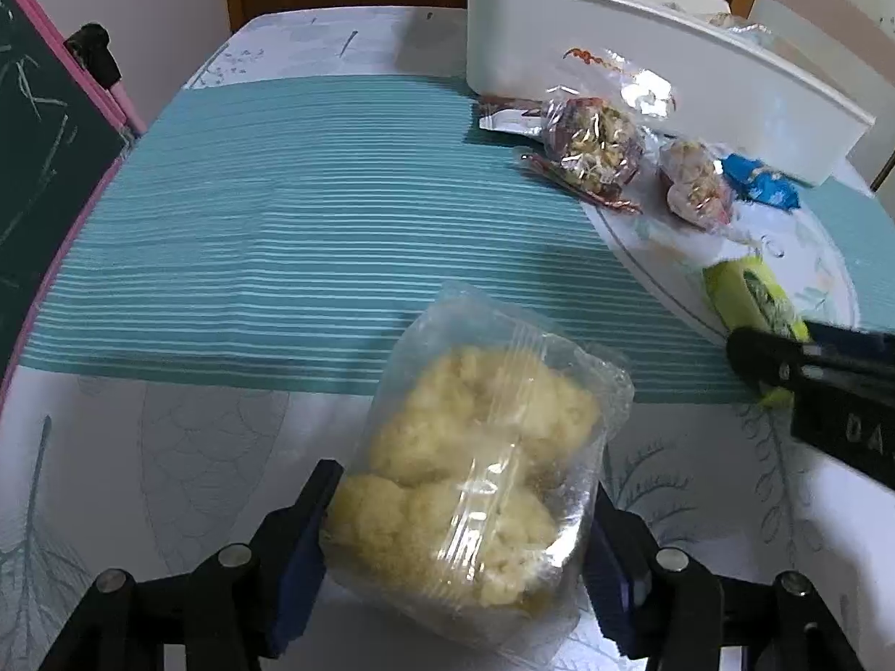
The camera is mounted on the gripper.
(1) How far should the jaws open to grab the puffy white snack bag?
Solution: Looks like 5.5 cm.
